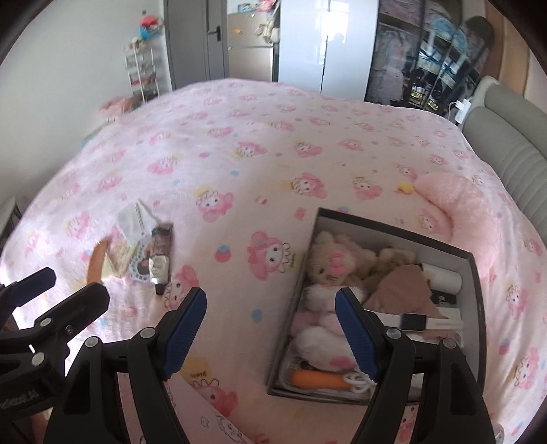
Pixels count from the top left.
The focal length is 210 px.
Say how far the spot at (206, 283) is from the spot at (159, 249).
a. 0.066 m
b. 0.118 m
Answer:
b. 0.118 m
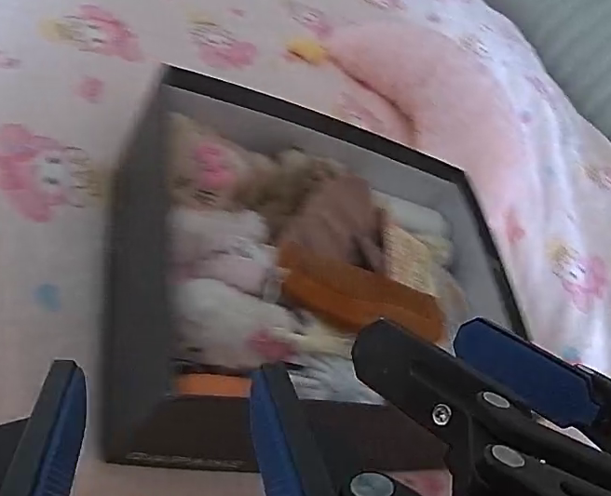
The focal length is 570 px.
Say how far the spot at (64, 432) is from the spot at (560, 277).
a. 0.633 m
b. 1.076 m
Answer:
a. 0.633 m
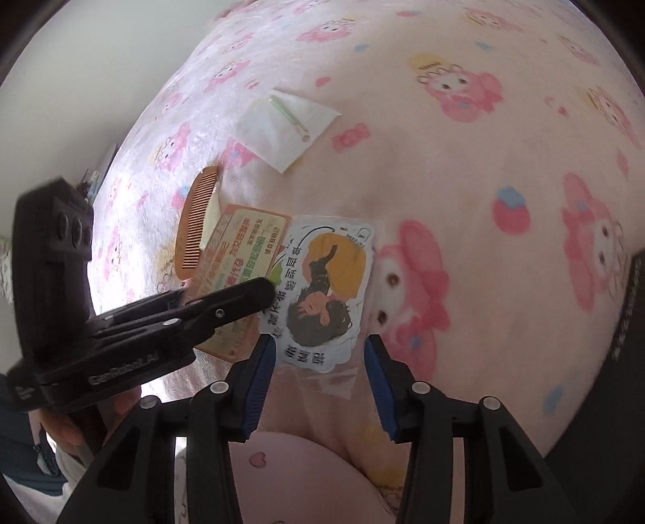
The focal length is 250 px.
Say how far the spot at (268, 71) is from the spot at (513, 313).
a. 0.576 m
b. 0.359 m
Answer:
b. 0.359 m
